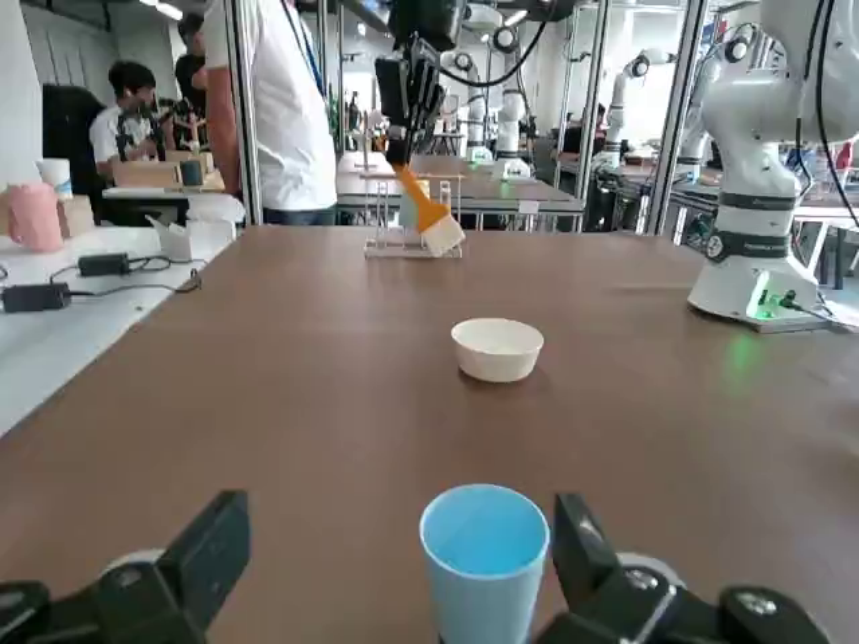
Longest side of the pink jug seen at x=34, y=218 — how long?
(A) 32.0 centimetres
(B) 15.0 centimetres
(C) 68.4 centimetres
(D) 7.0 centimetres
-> (B) 15.0 centimetres
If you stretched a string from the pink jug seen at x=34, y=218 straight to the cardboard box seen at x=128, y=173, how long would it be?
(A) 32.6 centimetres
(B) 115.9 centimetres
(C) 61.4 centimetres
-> (B) 115.9 centimetres
